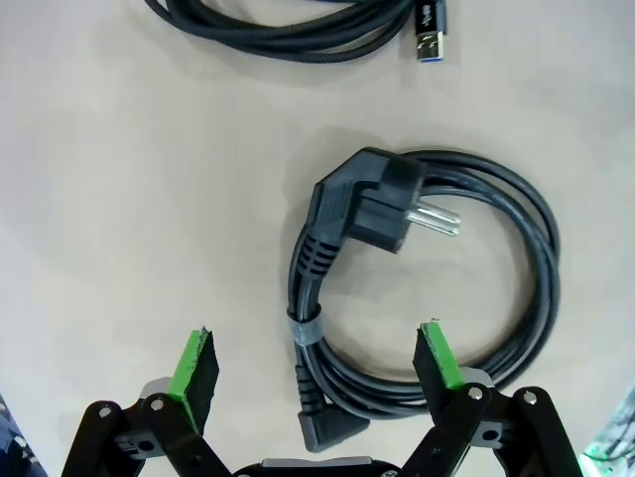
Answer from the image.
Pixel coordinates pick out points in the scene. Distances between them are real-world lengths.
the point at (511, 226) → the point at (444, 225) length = 5cm
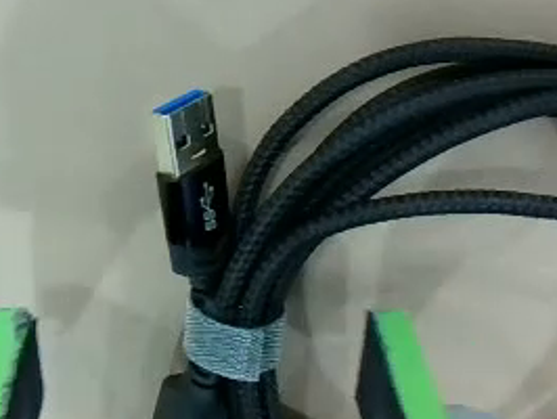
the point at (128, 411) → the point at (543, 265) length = 10cm
